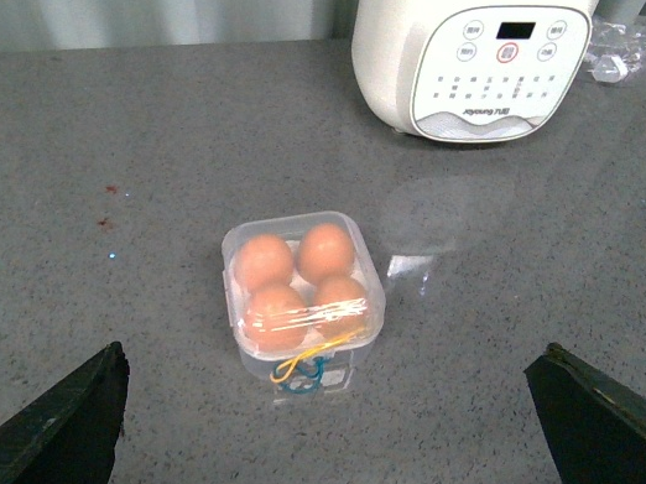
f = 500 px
Let's figure out how wide the egg located at [327, 253] is.
[a] 3.9 centimeters
[b] 7.2 centimeters
[c] 2.2 centimeters
[d] 1.2 centimeters
[a] 3.9 centimeters
